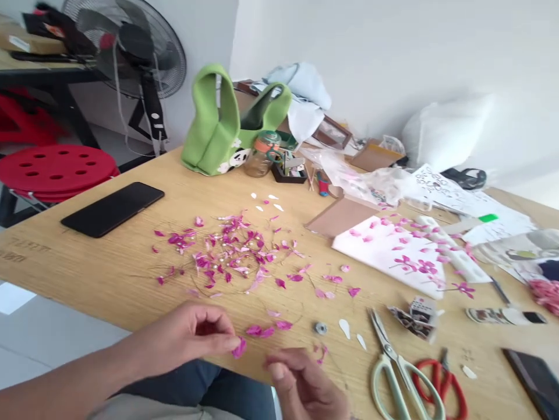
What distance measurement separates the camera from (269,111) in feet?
1.422

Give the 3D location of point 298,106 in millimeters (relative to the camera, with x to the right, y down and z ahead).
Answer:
(53, -411, 555)

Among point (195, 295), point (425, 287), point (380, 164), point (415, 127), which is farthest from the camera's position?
point (415, 127)

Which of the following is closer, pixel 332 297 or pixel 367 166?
pixel 332 297

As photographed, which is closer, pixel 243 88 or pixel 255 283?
pixel 255 283

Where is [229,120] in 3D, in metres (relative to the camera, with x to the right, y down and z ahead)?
(-0.105, -0.246, 0.369)

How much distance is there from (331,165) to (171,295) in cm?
61.1

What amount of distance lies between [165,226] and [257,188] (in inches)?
10.62

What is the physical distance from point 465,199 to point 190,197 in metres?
1.083

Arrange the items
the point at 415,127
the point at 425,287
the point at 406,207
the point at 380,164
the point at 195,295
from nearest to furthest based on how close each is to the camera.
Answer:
the point at 195,295
the point at 425,287
the point at 406,207
the point at 380,164
the point at 415,127

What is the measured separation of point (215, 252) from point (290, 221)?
0.673 feet

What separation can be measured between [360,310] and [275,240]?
22.8 cm

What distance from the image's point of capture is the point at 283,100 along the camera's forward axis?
0.417 meters

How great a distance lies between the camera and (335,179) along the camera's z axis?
0.555 meters

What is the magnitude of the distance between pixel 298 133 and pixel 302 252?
487mm

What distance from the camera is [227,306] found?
0.932ft

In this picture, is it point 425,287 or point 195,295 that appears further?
point 425,287

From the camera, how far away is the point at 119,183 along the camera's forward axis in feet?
1.195

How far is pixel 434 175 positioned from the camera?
34.83 inches

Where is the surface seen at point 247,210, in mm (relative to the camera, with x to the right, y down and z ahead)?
(-80, 1, 440)

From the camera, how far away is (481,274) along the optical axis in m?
0.549

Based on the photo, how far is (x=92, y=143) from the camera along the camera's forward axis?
88.5 cm

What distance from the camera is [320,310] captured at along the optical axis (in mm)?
336
